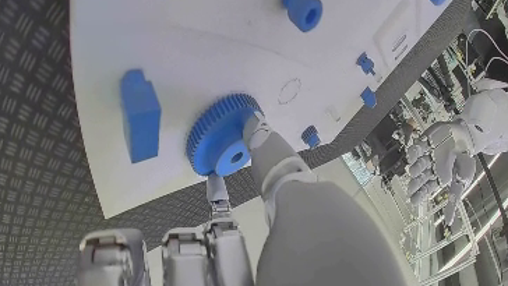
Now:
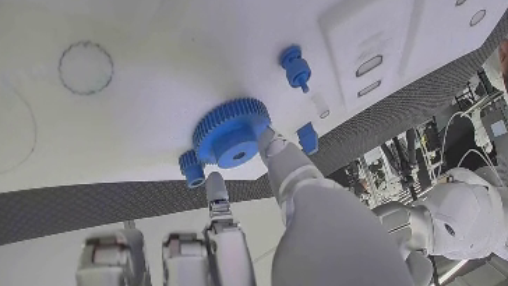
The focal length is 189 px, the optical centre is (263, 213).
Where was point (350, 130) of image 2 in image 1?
[392, 80]
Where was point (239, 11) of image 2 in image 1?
[344, 51]
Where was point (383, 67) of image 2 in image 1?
[405, 38]
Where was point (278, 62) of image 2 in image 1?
[355, 64]
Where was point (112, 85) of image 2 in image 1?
[293, 97]
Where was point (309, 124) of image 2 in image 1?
[367, 87]
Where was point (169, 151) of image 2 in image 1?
[299, 131]
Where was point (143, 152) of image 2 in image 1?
[287, 135]
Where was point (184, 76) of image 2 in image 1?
[320, 86]
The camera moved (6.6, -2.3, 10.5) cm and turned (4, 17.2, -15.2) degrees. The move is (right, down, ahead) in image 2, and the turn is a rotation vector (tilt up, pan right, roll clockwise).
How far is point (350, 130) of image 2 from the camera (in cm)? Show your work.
Match in image 1: (392, 80)
Lens distortion: too large to triangulate
Depth by eye ≈ 28.5 cm
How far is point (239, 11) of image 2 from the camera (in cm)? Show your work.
Match in image 1: (344, 51)
Lens distortion: too large to triangulate
Depth by eye ≈ 6.2 cm
